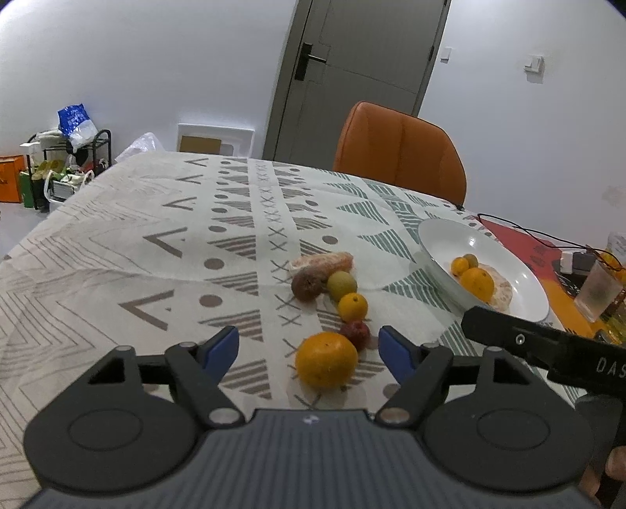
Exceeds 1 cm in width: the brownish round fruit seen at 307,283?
Yes
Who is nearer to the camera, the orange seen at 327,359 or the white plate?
orange
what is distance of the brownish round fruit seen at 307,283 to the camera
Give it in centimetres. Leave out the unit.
23.5
